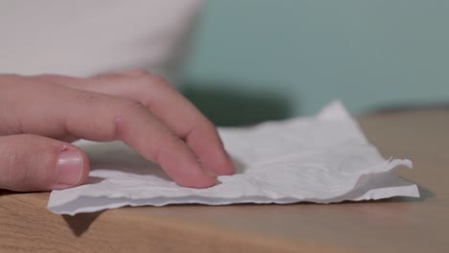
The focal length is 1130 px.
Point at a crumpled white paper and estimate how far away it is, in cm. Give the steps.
Location: (258, 173)
Endpoints: (51, 194), (411, 162)
Span in pixels = sqrt((411 - 51)^2 + (194 - 162)^2) = 361 px
Physical span ≈ 17.0 cm
Distance = focal length * physical span / span in pixels = 1130 * 17.0 / 361 = 53.2 cm
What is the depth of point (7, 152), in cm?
50.1
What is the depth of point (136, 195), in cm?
47.3
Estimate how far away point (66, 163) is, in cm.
50.3
